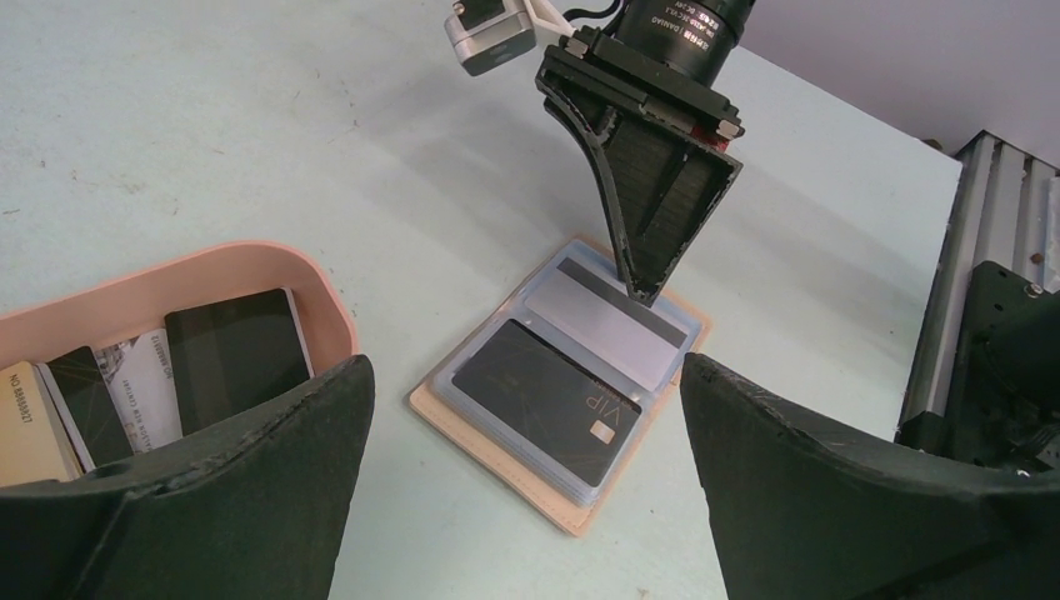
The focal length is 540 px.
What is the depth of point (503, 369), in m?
0.271
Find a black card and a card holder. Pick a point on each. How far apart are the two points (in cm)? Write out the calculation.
Black card: pixel (520, 378), depth ≈ 27.1 cm
Card holder: pixel (586, 331), depth ≈ 29.9 cm
Offset across the image ≈ 4.2 cm
Depth offset = 29.9 − 27.1 = 2.8 cm
Straight-line distance = √(offset across the image² + depth offset²) = √(4.2² + 2.8²) = 5.0 cm
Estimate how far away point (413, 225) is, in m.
0.329
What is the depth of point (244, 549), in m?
0.082
